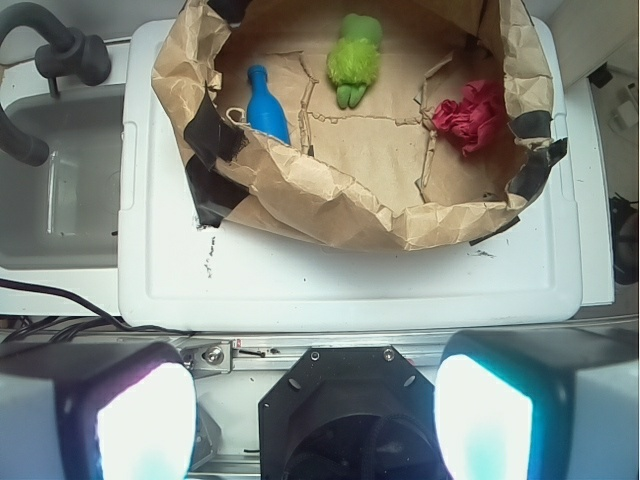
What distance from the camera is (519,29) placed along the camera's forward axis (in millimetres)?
196

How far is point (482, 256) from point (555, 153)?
125 mm

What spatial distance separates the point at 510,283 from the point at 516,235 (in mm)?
44

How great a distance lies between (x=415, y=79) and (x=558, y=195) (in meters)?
0.173

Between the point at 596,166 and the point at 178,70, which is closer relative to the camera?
the point at 178,70

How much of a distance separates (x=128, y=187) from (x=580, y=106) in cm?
44.9

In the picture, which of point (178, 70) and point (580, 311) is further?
point (580, 311)

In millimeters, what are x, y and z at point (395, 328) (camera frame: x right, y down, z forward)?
(80, 73, 287)

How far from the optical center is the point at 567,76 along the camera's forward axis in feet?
0.947

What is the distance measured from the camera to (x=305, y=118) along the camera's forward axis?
0.986 feet

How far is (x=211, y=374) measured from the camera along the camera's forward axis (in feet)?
0.950

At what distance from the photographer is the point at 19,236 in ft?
1.034

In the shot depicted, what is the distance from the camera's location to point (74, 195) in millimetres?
318

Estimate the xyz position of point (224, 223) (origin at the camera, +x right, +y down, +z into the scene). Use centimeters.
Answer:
(-7.2, -1.9, 29.7)

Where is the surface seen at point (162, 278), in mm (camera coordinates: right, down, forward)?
(-127, 30, 294)

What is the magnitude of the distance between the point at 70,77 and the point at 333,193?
1.104 ft

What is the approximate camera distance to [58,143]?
0.324m

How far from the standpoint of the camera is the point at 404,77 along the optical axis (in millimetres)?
298

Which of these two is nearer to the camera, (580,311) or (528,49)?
(528,49)

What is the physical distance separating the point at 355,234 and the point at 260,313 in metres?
0.137

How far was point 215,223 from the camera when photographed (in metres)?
0.297
